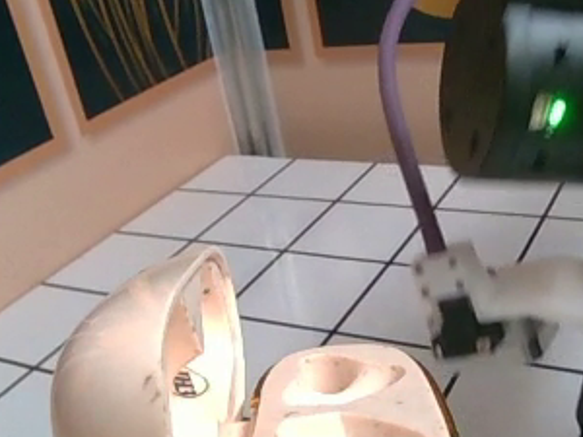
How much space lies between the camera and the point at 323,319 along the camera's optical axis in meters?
0.563

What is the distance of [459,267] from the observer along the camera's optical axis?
26.8 centimetres

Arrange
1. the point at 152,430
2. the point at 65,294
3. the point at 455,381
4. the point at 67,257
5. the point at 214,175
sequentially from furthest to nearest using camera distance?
the point at 214,175, the point at 67,257, the point at 65,294, the point at 455,381, the point at 152,430

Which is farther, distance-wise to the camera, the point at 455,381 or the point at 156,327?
the point at 455,381

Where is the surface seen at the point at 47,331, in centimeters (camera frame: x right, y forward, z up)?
(-19.4, 62.0, -9.0)

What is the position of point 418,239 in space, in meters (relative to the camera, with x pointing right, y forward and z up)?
(0.108, 0.646, -0.018)

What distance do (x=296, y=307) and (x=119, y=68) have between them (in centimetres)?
33.0

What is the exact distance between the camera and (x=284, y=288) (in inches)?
24.22

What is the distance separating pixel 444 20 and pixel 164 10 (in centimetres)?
28.9

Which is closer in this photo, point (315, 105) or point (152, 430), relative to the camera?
point (152, 430)

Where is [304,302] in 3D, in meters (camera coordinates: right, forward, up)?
(0.010, 0.591, -0.065)

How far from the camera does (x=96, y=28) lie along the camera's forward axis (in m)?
0.742

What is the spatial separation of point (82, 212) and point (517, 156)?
1.957ft

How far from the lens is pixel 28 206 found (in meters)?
0.687

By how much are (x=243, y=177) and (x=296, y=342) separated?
339 mm

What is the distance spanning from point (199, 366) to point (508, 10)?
0.460ft

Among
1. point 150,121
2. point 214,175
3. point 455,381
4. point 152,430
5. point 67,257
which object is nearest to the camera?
point 152,430

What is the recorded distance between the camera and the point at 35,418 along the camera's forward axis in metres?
0.517

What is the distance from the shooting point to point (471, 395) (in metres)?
0.455

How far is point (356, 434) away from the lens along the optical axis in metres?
0.081

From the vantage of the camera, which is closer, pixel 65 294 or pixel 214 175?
pixel 65 294

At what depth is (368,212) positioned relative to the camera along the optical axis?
71.0 centimetres

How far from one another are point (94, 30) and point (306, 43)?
0.792 ft
